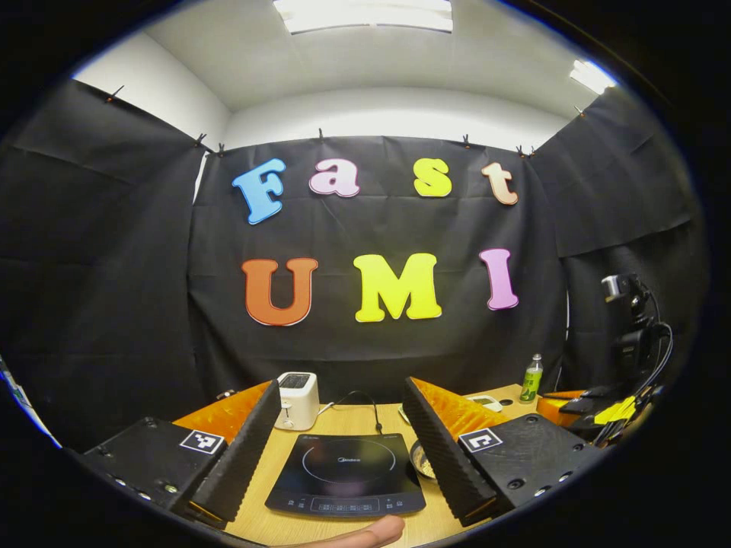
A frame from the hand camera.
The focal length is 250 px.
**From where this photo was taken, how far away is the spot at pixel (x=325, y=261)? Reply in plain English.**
97.8 centimeters, roughly.

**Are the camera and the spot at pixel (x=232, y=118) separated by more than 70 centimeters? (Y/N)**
Y

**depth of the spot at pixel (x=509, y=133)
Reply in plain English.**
I'd estimate 130.9 centimeters.

